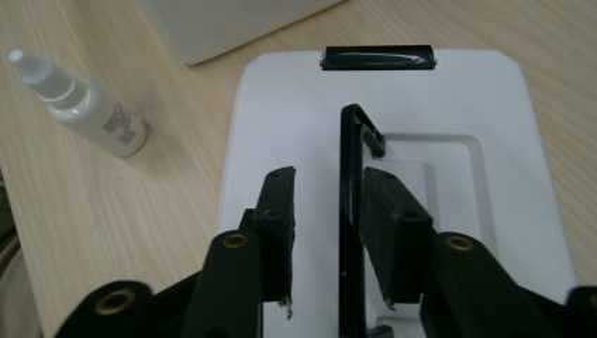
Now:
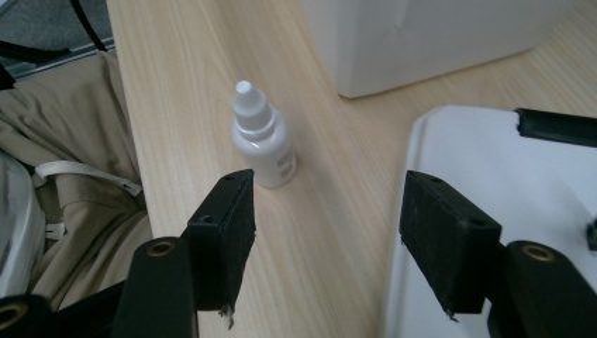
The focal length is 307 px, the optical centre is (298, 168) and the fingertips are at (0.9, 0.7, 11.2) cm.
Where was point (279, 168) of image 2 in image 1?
[111, 133]
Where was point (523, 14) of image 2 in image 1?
out of view
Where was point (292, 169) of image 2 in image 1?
[136, 135]
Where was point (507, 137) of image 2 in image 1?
[319, 75]
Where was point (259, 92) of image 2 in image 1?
[42, 60]
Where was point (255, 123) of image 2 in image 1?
[54, 90]
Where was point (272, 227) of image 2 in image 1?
[126, 192]
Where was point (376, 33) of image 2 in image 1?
out of view
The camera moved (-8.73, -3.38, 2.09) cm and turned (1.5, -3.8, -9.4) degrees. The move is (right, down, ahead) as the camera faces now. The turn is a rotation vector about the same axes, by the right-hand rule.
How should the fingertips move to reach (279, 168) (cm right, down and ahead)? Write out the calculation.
Same point in image 1: (111, 133)
Lens distortion: small
Corrected for the turn = (111, 133) rotated by (-1.5, 3.8, 9.4) degrees = (146, 115)
Shift in x = 146 - 279 = -133 px
Pixels from centre = 146 - 298 = -152 px
Depth = (focal length * move right - pixels from centre * move ahead) / shift = (307 * (-8.73) - (-152) * 2.09) / (-133) = (-2680.11 - (-317.68)) / (-133) = -2362.43 / (-133) = 17.8 cm
Right of the camera = (x - centre x) * depth / focal length = (279 - 298) * 17.8 / 307 = -1.1 cm
Down from the camera = (y - centre y) * depth / focal length = (168 - 168) * 17.8 / 307 = 0.0 cm
From the fingertips = (right, down, depth) - fingertips = (-1.1, 0.0, 17.8) - (0.9, 0.7, 11.2) = (-2.0, -0.7, 6.6) cm
Between the fingers? no
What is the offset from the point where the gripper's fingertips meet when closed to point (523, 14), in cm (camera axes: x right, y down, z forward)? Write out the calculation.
Same point in image 1: out of view, so can't triangulate
Estimated depth ≈ 18.0 cm
Right of the camera = (x - centre x) * depth / focal length = (523 - 298) * 18.0 / 307 = 13.2 cm
Down from the camera = (y - centre y) * depth / focal length = (14 - 168) * 18.0 / 307 = -9.0 cm
From the fingertips = (right, down, depth) - fingertips = (13.2, -9.0, 18.0) - (0.9, 0.7, 11.2) = (12.3, -9.7, 6.8) cm
Between the fingers? no
